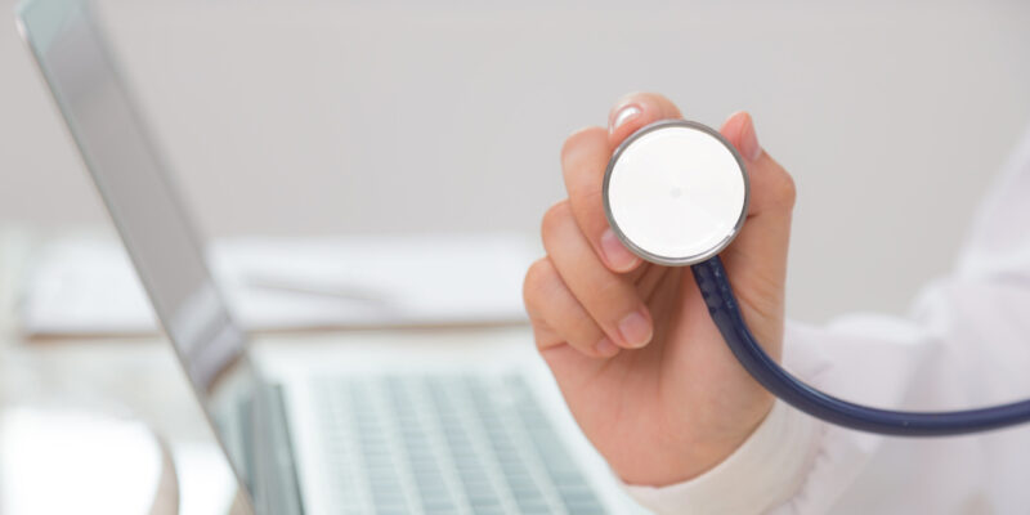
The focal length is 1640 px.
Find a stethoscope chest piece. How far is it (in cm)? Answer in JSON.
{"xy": [676, 192], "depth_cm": 50.4}
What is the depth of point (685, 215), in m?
0.506
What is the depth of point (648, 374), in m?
0.613
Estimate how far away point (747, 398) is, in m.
0.588
